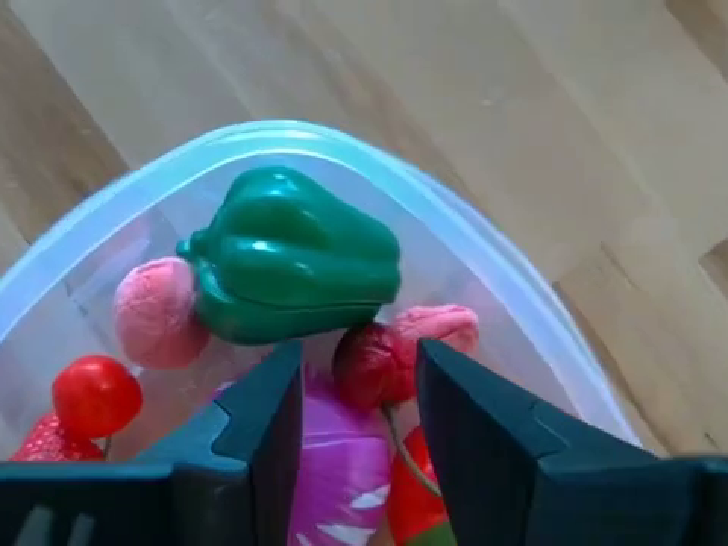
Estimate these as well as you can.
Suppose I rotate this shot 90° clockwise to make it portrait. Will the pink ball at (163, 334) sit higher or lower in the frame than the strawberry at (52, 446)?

lower

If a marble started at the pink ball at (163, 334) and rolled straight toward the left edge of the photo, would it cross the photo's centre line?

no

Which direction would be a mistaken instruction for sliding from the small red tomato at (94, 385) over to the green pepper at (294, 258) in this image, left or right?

left

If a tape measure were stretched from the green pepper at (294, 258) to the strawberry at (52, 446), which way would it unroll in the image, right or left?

left

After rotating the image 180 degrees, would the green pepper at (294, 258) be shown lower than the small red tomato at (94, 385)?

yes

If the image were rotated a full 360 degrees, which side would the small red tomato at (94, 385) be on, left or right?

left

